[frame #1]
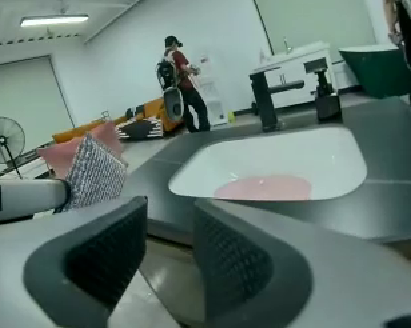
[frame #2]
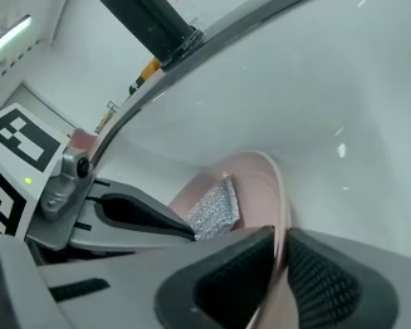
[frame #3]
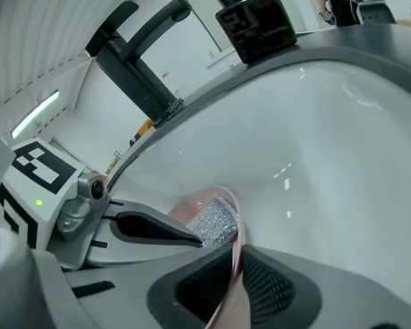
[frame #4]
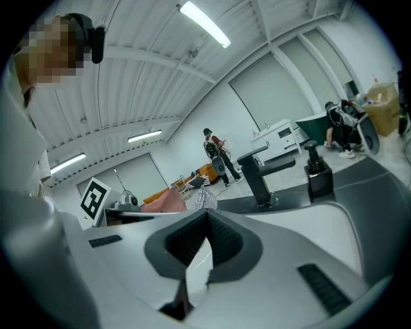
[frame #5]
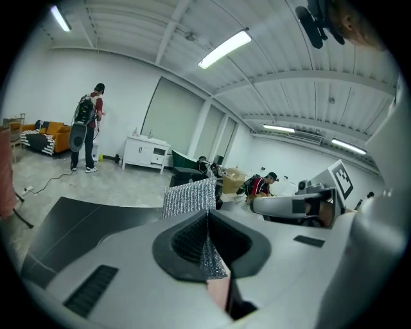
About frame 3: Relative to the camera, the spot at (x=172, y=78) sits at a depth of 8.1 ft.
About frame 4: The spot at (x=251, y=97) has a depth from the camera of 7.3 ft.
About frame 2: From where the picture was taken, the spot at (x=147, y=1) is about 0.5 ft away.
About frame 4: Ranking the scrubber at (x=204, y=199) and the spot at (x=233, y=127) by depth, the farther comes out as the spot at (x=233, y=127).
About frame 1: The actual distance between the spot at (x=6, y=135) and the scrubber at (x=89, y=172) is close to 12.6 ft.
